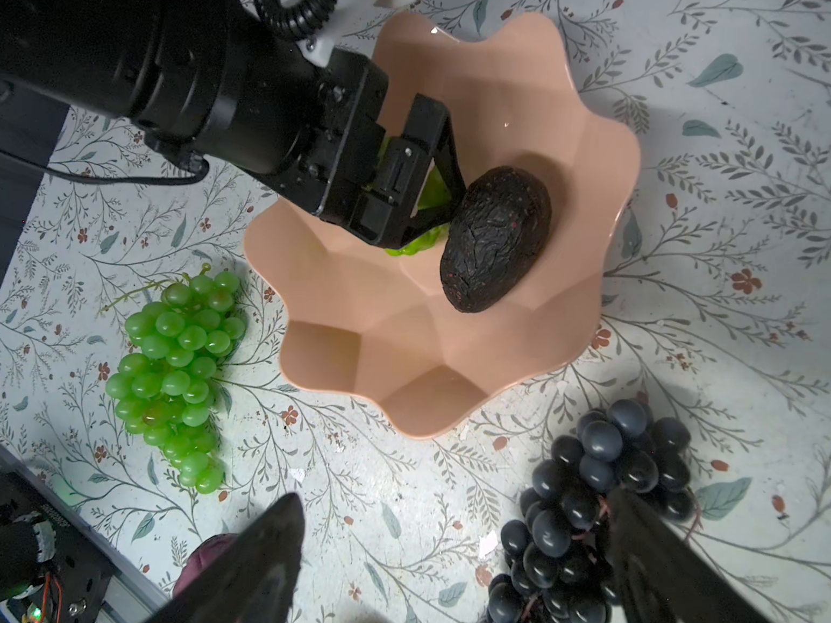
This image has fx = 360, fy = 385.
The left/right gap between the gripper fingers and the glossy salmon-pink scalloped bowl at pixel (409, 357) measures 39 millimetres to the left.
The fingertips would draw level with the glossy salmon-pink scalloped bowl at pixel (409, 357) after a forward move of 150 millimetres.
To center the dark wrinkled avocado at pixel (495, 238) on the tool axis, the gripper moves 18 millimetres to the right and 28 millimetres up.
